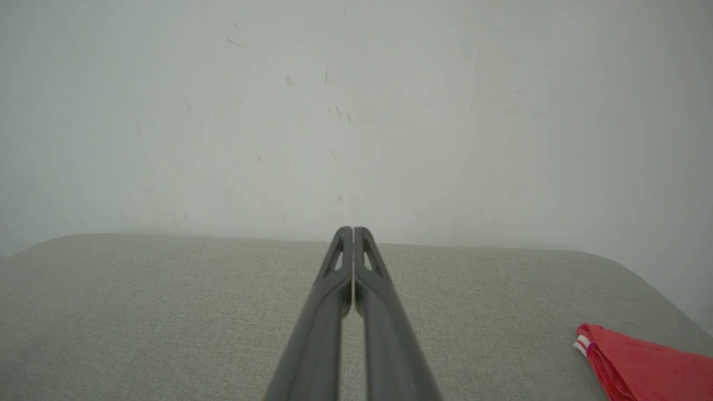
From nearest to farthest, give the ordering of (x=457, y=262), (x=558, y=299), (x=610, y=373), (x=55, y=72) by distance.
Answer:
1. (x=610, y=373)
2. (x=558, y=299)
3. (x=457, y=262)
4. (x=55, y=72)

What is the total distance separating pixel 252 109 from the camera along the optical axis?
459mm

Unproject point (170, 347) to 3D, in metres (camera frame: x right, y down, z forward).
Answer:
(-0.181, 0.146, 0.261)

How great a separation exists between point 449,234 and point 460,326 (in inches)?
10.07

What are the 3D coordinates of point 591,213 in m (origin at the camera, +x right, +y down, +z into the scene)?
(0.417, 0.025, 0.467)

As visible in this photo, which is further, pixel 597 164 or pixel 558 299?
pixel 597 164

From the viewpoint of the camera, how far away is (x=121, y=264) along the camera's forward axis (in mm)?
391

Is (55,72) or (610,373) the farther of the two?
(55,72)

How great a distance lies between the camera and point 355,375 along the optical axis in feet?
0.75

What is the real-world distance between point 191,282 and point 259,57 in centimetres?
34.4

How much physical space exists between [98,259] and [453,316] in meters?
0.51

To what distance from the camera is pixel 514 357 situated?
243 mm

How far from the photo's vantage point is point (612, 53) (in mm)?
371

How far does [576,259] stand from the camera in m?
0.38

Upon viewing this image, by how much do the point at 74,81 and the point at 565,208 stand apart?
3.000ft

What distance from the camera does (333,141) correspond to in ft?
1.53

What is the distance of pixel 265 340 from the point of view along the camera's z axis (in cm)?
26.6

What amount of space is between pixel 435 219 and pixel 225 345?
15.06 inches

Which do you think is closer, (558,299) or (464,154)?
(558,299)

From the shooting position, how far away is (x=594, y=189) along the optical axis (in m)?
0.45

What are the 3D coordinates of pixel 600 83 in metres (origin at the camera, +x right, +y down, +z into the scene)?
(0.365, -0.173, 0.388)

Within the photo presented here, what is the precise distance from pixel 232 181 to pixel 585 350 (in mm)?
554

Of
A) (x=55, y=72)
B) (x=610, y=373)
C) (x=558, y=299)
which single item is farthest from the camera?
(x=55, y=72)
